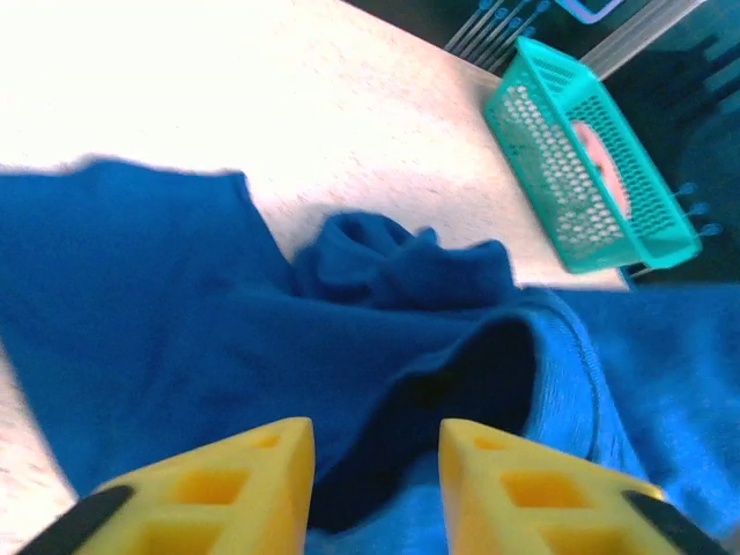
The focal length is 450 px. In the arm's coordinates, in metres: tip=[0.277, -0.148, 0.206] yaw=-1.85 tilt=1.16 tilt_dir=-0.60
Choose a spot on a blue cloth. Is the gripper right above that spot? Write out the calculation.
Blue cloth: pixel (163, 332)
Going straight down, the gripper lands at: (150, 512)
Gap right in the picture: about -0.018 m (as if seen from straight overhead; perspective puts the point's pixel right of the landing spot)
Gap up in the picture: about 0.092 m
Picture right, in the arm's axes = (cos(yaw), sin(yaw)) = (cos(-1.85), sin(-1.85)) = (-0.276, -0.961)
Picture up, in the arm's axes = (-sin(yaw), cos(yaw)) = (0.961, -0.276)
Move = gap right * picture right + gap up * picture up = -0.018 * (-0.276, -0.961) + 0.092 * (0.961, -0.276) = (0.093, -0.008) m
Target = tip + move = (0.277, -0.148) + (0.093, -0.008) = (0.370, -0.156) m
Distance to move = sqrt(0.093^2 + (-0.008)^2) = 0.093 m
Lined up (within 0.02 m)? 0.093 >= 0.02, so no
